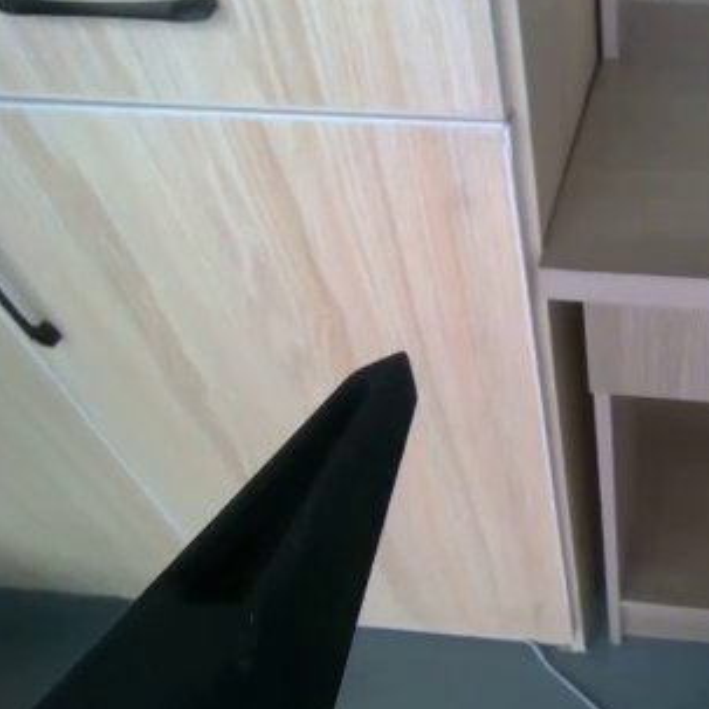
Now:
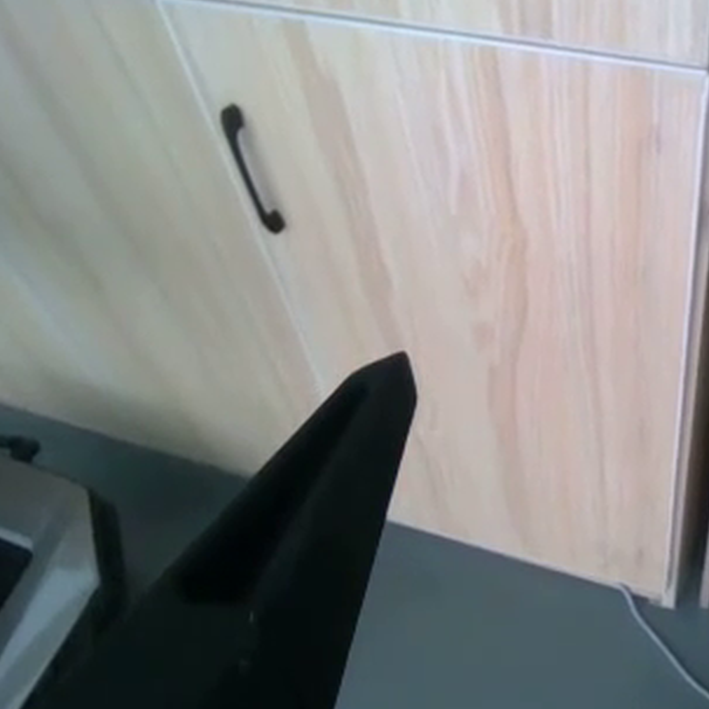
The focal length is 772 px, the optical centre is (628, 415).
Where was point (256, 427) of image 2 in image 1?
[87, 548]
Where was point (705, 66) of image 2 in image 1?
[501, 118]
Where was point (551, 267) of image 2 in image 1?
[378, 343]
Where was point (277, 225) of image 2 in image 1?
[50, 337]
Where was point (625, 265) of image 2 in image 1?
[459, 331]
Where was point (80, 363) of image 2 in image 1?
out of view
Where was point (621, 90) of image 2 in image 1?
[413, 152]
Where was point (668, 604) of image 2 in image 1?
[578, 648]
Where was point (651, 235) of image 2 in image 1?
[480, 297]
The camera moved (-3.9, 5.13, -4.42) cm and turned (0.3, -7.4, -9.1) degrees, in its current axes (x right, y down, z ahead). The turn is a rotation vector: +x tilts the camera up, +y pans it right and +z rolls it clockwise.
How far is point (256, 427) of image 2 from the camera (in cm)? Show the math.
In image 1: (87, 548)
Lens distortion: small
With the camera's turn undone = (87, 548) rotated by (-0.3, 7.4, 9.1) degrees = (210, 469)
Shift in x = 210 - 256 = -46 px
Pixels from centre = 210 - 628 = -418 px
Depth = (focal length · move right - pixels from centre · move ahead) / shift = (772 · (-3.9) - (-418) · (-4.42)) / (-46) = (-3010.8 - 1847.56) / (-46) = -4858.36 / (-46) = 105.6 cm
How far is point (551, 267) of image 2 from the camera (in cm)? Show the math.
In image 1: (378, 343)
Lens distortion: small
With the camera's turn undone = (378, 343) rotated by (-0.3, 7.4, 9.1) degrees = (498, 320)
Shift in x = 498 - 551 = -53 px
Pixels from centre = 498 - 628 = -130 px
Depth = (focal length · move right - pixels from centre · move ahead) / shift = (772 · (-3.9) - (-130) · (-4.42)) / (-53) = (-3010.8 - 574.6) / (-53) = -3585.4 / (-53) = 67.6 cm
